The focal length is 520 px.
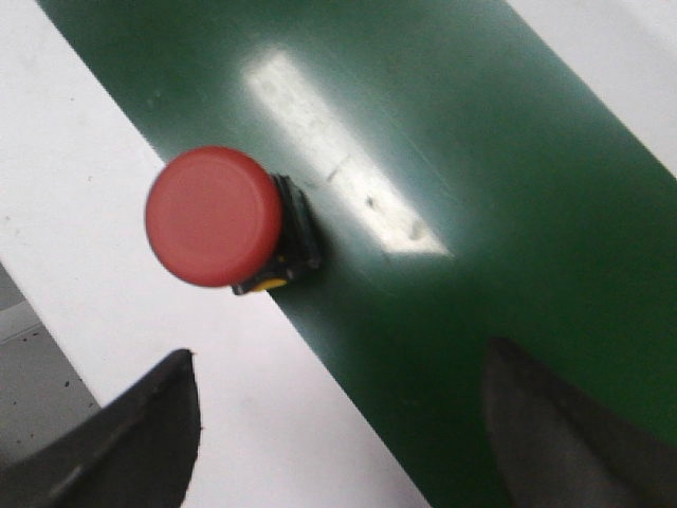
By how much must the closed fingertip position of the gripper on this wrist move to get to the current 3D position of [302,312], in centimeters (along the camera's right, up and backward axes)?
(-1.6, 0.3, -9.4)

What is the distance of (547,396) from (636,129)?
22.4cm

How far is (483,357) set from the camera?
0.20 m

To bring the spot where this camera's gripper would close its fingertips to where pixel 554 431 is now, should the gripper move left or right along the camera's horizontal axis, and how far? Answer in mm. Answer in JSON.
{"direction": "right", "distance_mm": 31}

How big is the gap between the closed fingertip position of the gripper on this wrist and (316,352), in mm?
93

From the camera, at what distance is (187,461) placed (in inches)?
4.08

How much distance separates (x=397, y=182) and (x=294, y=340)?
116 millimetres

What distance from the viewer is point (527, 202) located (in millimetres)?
200

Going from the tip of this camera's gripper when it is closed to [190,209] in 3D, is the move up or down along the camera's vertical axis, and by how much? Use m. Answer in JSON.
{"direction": "up", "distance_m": 0.039}

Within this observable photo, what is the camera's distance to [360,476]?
0.891ft

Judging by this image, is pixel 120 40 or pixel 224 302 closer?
pixel 120 40

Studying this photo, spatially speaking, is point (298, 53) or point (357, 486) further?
point (357, 486)

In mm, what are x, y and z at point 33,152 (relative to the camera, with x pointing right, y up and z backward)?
(-178, 53, -311)

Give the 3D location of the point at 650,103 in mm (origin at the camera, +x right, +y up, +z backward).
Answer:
(157, 69, -262)

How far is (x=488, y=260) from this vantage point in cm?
20.1

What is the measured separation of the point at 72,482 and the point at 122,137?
27.0 centimetres

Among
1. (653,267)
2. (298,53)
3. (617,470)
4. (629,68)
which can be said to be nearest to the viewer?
(617,470)

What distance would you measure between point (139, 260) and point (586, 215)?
0.753 feet

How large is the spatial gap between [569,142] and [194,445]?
0.17m

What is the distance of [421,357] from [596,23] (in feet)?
0.65

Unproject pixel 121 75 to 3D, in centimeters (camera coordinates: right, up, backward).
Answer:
(-9.4, 7.3, -23.1)

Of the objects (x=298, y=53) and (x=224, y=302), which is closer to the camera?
(x=298, y=53)

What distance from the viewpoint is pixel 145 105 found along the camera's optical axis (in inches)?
9.00

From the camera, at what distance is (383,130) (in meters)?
0.21

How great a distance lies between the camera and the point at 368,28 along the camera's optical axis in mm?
217

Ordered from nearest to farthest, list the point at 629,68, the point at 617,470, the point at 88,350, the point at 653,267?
the point at 617,470 < the point at 653,267 < the point at 629,68 < the point at 88,350

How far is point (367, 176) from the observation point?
211mm
